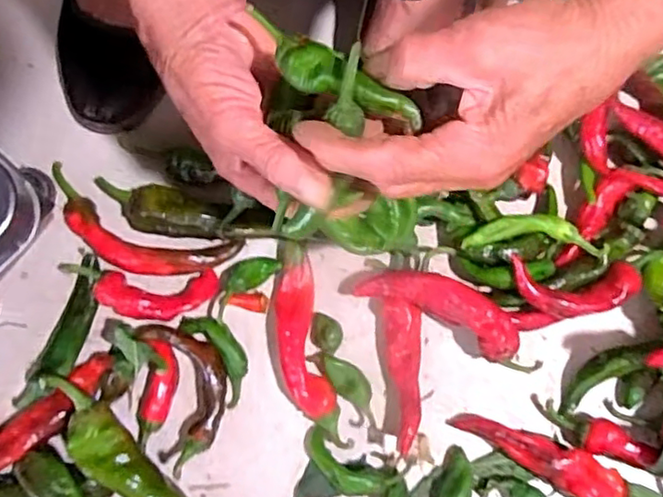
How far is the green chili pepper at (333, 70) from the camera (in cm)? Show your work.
Edges: (251, 9), (419, 129)
Physical size ≈ 9.6 cm
Size in the image = √((419 - 251)² + (129 - 9)²) = 206 px
Focal length ≈ 620 px
Depth = focal length × physical size / size in the image = 620 × 9.6 / 206 = 28.9 cm
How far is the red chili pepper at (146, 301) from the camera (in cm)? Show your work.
Edges: (91, 292), (218, 291)
Physical size ≈ 8.5 cm
Size in the image = √((218 - 91)² + (292 - 291)²) = 127 px
Depth = focal length × physical size / size in the image = 620 × 8.5 / 127 = 41.5 cm
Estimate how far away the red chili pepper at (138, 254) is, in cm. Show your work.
Edges: (51, 167), (238, 251)
Physical size ≈ 14.2 cm
Size in the image = √((238 - 51)² + (251 - 167)²) = 205 px
Depth = focal length × physical size / size in the image = 620 × 14.2 / 205 = 42.9 cm
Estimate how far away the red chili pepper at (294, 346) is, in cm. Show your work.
Edges: (285, 246), (319, 424)
Physical size ≈ 12.3 cm
Size in the image = √((319 - 285)² + (424 - 246)²) = 181 px
Depth = focal length × physical size / size in the image = 620 × 12.3 / 181 = 42.1 cm
